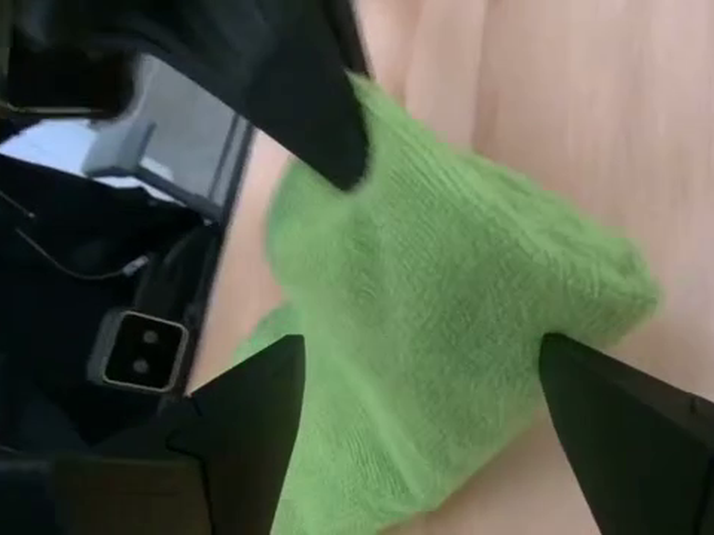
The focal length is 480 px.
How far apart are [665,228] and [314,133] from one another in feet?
0.378

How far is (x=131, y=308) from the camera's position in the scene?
11.99 inches

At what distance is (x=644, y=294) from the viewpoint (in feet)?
0.352

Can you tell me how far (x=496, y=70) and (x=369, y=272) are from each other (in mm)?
150

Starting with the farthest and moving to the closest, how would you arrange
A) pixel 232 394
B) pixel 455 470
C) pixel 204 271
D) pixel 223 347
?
1. pixel 204 271
2. pixel 223 347
3. pixel 455 470
4. pixel 232 394

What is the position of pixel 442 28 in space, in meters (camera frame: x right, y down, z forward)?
(0.047, -0.129, 0.260)

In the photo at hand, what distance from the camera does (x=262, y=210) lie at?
12.92 inches

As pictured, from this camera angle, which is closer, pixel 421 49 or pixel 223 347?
pixel 421 49

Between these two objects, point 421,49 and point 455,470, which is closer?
point 455,470

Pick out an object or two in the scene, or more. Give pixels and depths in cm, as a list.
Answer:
- green towel (432, 311): 12.0 cm

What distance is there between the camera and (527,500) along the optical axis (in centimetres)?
15.1

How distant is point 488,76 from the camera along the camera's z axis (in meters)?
0.225

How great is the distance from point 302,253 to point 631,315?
8.2 cm

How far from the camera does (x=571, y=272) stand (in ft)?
0.341

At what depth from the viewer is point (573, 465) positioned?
0.298ft

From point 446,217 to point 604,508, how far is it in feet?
0.213

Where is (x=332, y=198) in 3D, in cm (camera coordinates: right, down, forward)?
(-0.6, -1.7, 12.2)

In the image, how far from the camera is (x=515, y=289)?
0.109m
